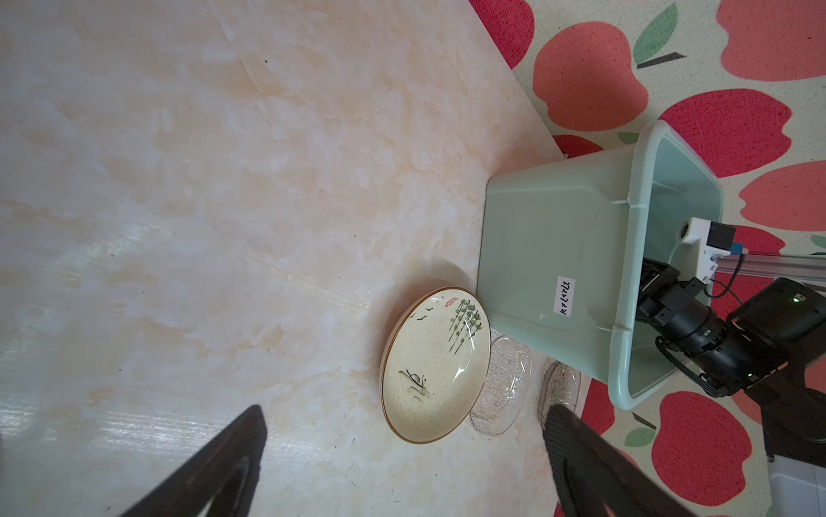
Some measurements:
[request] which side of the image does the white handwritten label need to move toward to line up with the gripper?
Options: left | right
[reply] left
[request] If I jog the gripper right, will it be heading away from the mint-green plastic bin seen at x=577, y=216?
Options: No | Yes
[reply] No
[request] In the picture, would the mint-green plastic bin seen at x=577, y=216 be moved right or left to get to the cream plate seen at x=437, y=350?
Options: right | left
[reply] left
